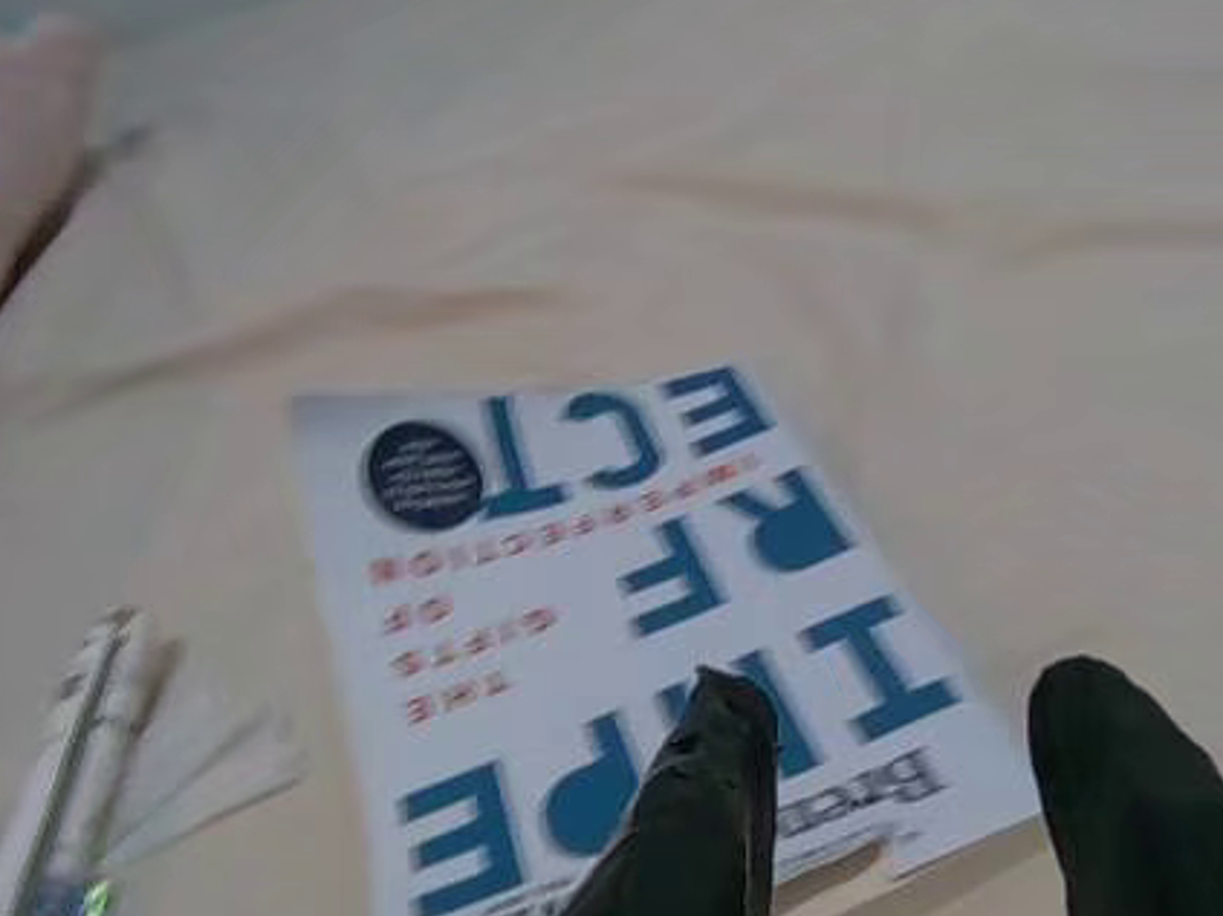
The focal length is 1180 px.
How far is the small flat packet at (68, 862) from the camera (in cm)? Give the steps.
Physical size ≈ 3.2 cm
Endpoints: (4, 835), (110, 881)
Apparent size = √((110 - 4)² + (881 - 835)²) = 116 px
Distance from the camera = focal length × physical size / apparent size = 1180 × 3.2 / 116 = 32.6 cm
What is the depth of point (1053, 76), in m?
0.481
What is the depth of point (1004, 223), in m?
0.419
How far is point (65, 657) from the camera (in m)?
0.419
